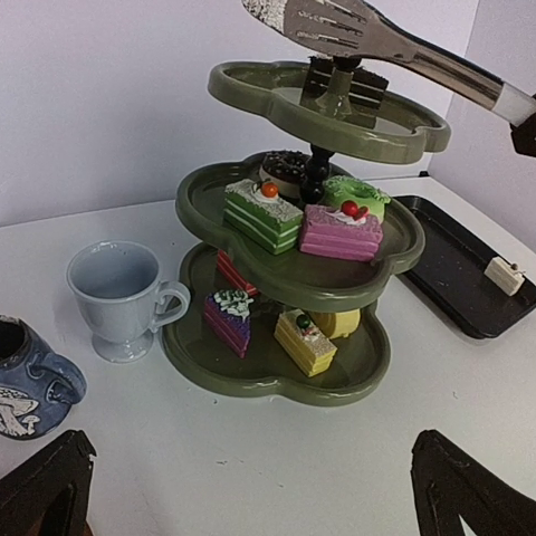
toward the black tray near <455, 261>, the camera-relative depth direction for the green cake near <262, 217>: farther
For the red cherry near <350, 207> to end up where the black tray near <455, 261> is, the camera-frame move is 11 inches right, 2 inches down and 12 inches forward.
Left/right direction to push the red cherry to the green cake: left.
